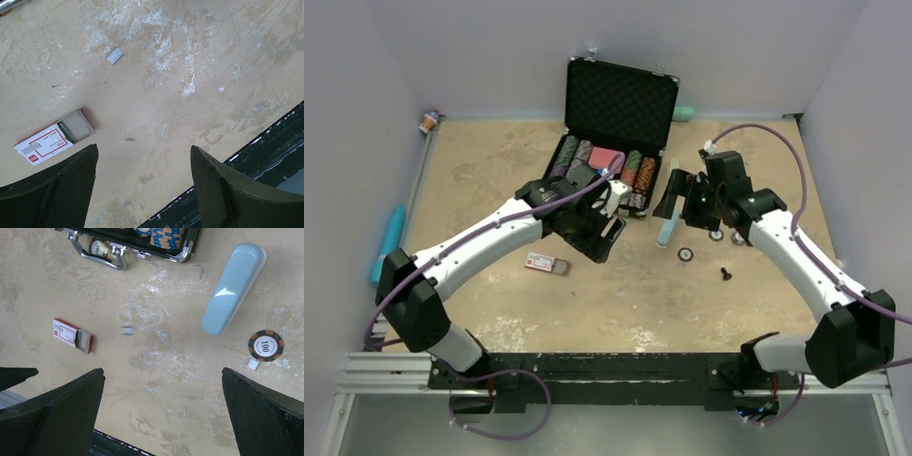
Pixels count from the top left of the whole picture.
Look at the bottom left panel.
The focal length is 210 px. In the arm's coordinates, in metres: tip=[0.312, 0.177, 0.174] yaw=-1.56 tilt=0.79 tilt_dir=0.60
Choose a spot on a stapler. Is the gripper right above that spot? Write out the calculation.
Stapler: at (233, 289)
Where the gripper would land: (220, 347)
Error right in the picture ~ 0.024 m
Error up in the picture ~ 0.073 m
Picture right, in the arm's axes = (cos(yaw), sin(yaw)) = (cos(-1.56), sin(-1.56)) = (0.011, -1.000)
Picture up, in the arm's axes = (-sin(yaw), cos(yaw)) = (1.000, 0.011)
Move = error right * picture right + error up * picture up = 0.024 * (0.011, -1.000) + 0.073 * (1.000, 0.011) = (0.073, -0.023) m
Goal = tip + move = (0.312, 0.177) + (0.073, -0.023) = (0.385, 0.154) m
Distance to move = sqrt(0.073**2 + (-0.023)**2) = 0.077 m
Lined up (within 0.02 m)? 0.077 >= 0.02, so no
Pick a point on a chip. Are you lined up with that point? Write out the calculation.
Chip: at (265, 345)
Where the gripper would land: (220, 347)
Error right in the picture ~ 0.057 m
Error up in the picture ~ 0.008 m
Picture right, in the arm's axes = (cos(yaw), sin(yaw)) = (cos(-1.56), sin(-1.56)) = (0.011, -1.000)
Picture up, in the arm's axes = (-sin(yaw), cos(yaw)) = (1.000, 0.011)
Move = error right * picture right + error up * picture up = 0.057 * (0.011, -1.000) + 0.008 * (1.000, 0.011) = (0.009, -0.057) m
Goal = tip + move = (0.312, 0.177) + (0.009, -0.057) = (0.321, 0.120) m
Distance to move = sqrt(0.009**2 + (-0.057)**2) = 0.058 m
Lined up (within 0.02 m)? 0.058 >= 0.02, so no
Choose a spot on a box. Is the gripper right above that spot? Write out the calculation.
Box: at (73, 336)
Where the gripper would land: (220, 347)
Error right in the picture ~ -0.283 m
Error up in the picture ~ 0.001 m
Picture right, in the arm's axes = (cos(yaw), sin(yaw)) = (cos(-1.56), sin(-1.56)) = (0.011, -1.000)
Picture up, in the arm's axes = (-sin(yaw), cos(yaw)) = (1.000, 0.011)
Move = error right * picture right + error up * picture up = -0.283 * (0.011, -1.000) + 0.001 * (1.000, 0.011) = (-0.002, 0.283) m
Goal = tip + move = (0.312, 0.177) + (-0.002, 0.283) = (0.310, 0.460) m
Distance to move = sqrt((-0.002)**2 + 0.283**2) = 0.283 m
Lined up (within 0.02 m)? 0.283 >= 0.02, so no
